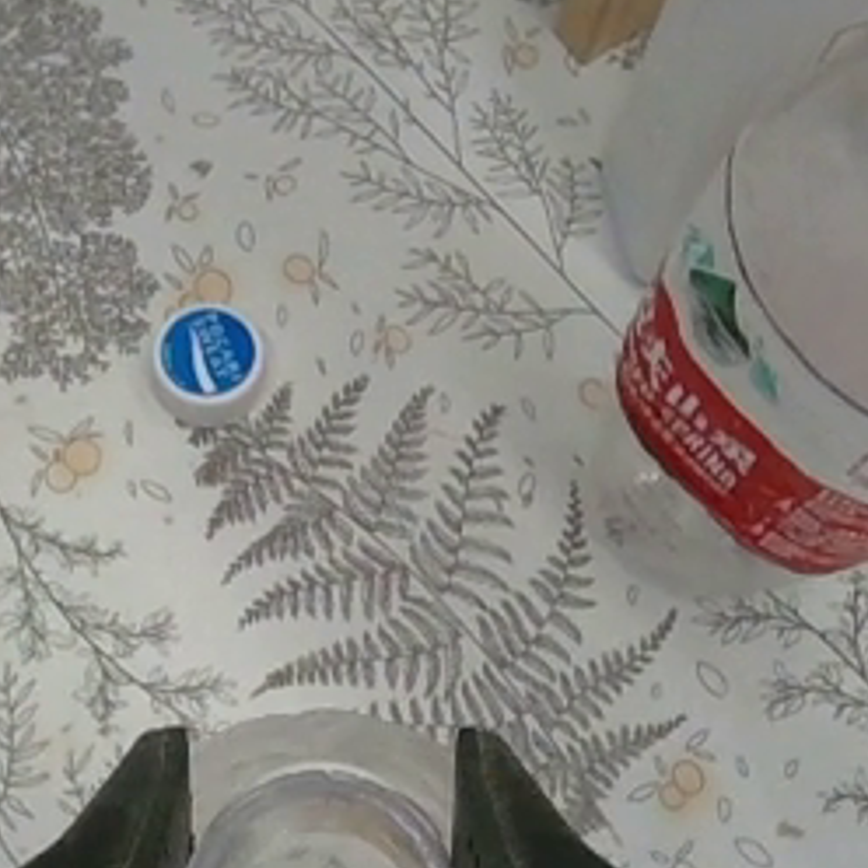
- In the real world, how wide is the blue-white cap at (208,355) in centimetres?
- 2.8 cm
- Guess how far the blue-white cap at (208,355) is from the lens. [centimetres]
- 35.7 cm
